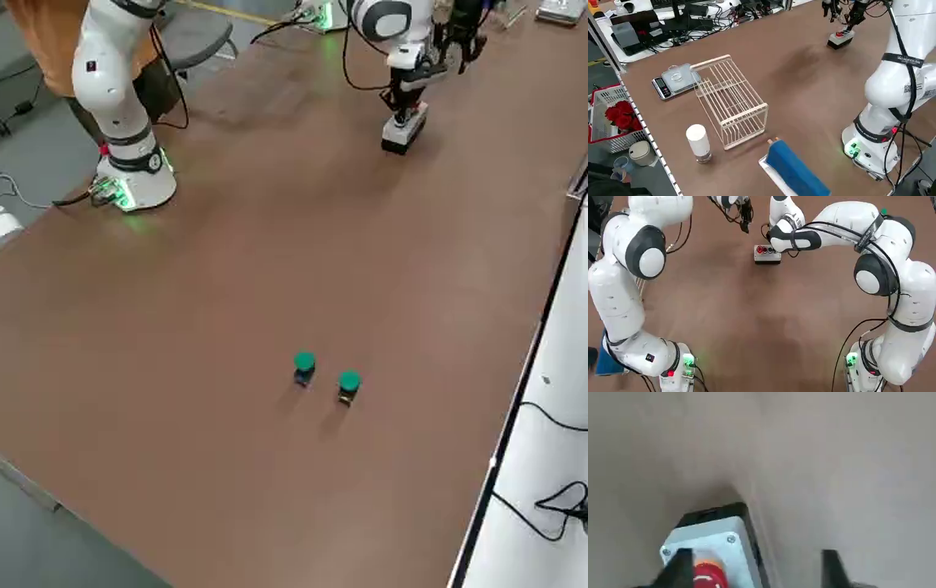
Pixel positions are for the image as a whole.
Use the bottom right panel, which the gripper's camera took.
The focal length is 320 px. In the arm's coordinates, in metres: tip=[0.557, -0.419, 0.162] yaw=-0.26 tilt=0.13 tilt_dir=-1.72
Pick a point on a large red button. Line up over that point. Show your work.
Large red button: pixel (708, 583)
Going straight down, the gripper lands at: (767, 468)
Error right in the image ≈ -0.046 m
Error up in the image ≈ -0.072 m
Image right, in the arm's axes = (cos(yaw), sin(yaw)) = (cos(-0.26), sin(-0.26)) = (0.966, -0.257)
Image up, in the arm's axes = (-sin(yaw), cos(yaw)) = (0.257, 0.966)
Move = error right × image right + error up × image up = -0.046 × (0.966, -0.257) + (-0.072) × (0.257, 0.966) = (-0.063, -0.058) m
Target = tip + move = (0.557, -0.419) + (-0.063, -0.058) = (0.494, -0.477) m
Distance to move = √((-0.063)² + (-0.058)²) = 0.086 m
Already lined up (within 0.02 m)? 0.086 ≥ 0.02, so no
